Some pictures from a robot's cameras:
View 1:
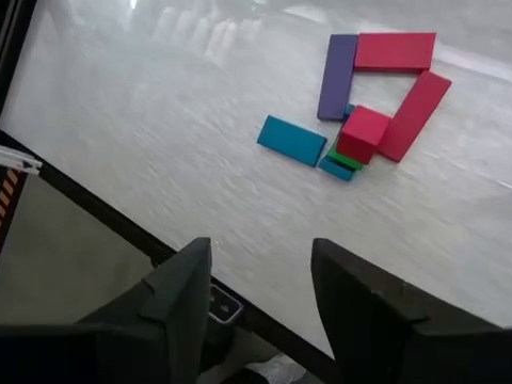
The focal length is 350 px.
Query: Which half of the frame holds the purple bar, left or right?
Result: right
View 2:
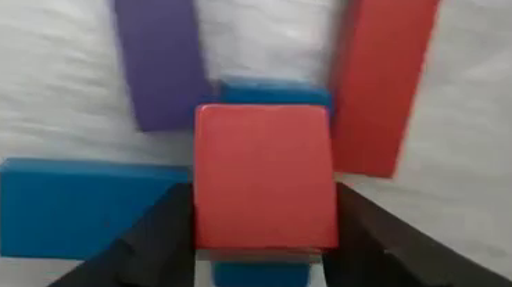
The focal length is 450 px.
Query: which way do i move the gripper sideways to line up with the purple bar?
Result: left
